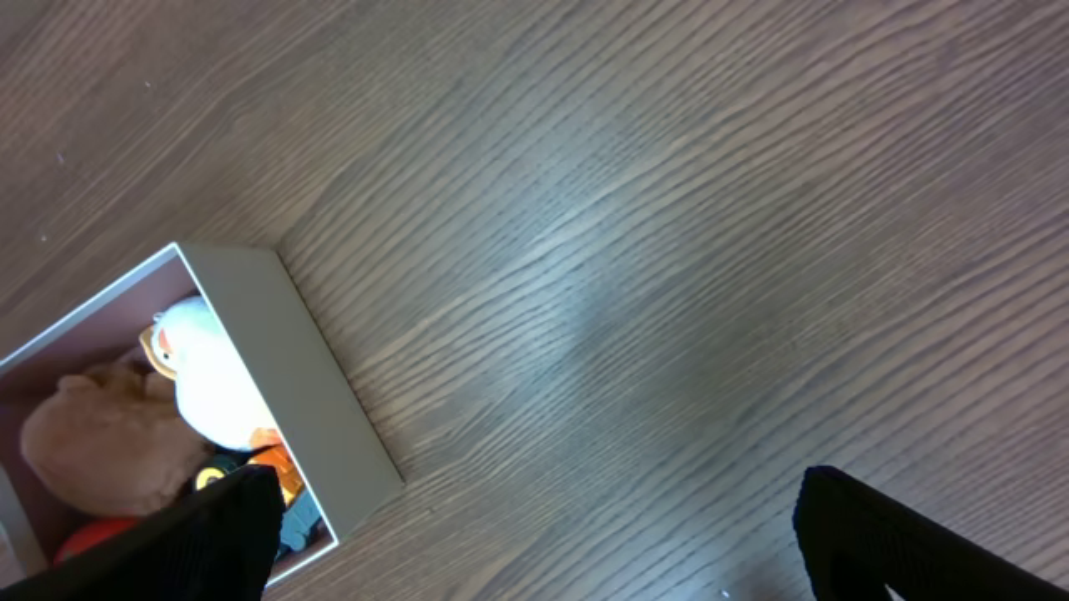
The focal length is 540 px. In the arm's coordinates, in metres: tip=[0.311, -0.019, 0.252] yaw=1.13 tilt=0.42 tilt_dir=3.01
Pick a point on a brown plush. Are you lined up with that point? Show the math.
Brown plush: pixel (112, 449)
Where the gripper would land: (586, 342)
Offset right in the image: about -0.281 m
Offset up in the image: about -0.064 m
Image right, in the arm's axes = (cos(yaw), sin(yaw)) = (cos(1.13), sin(1.13)) = (0.427, 0.904)
Image up, in the arm's axes = (-sin(yaw), cos(yaw)) = (-0.904, 0.427)
Move = offset right * image right + offset up * image up = -0.281 * (0.427, 0.904) + (-0.064) * (-0.904, 0.427) = (-0.062, -0.281) m
New position = tip + move = (0.311, -0.019) + (-0.062, -0.281) = (0.249, -0.300) m
Length of the move = sqrt((-0.062)^2 + (-0.281)^2) = 0.288 m
Lined up (within 0.02 m)? 0.288 >= 0.02, so no
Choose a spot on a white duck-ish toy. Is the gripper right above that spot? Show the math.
White duck-ish toy: pixel (191, 351)
Where the gripper would land: (586, 342)
Offset right in the image: about -0.235 m
Offset up in the image: about -0.005 m
Image right, in the arm's axes = (cos(yaw), sin(yaw)) = (cos(1.13), sin(1.13)) = (0.427, 0.904)
Image up, in the arm's axes = (-sin(yaw), cos(yaw)) = (-0.904, 0.427)
Move = offset right * image right + offset up * image up = -0.235 * (0.427, 0.904) + (-0.005) * (-0.904, 0.427) = (-0.096, -0.215) m
New position = tip + move = (0.311, -0.019) + (-0.096, -0.215) = (0.215, -0.234) m
Length of the move = sqrt((-0.096)^2 + (-0.215)^2) = 0.235 m
Lined up (within 0.02 m)? 0.235 >= 0.02, so no
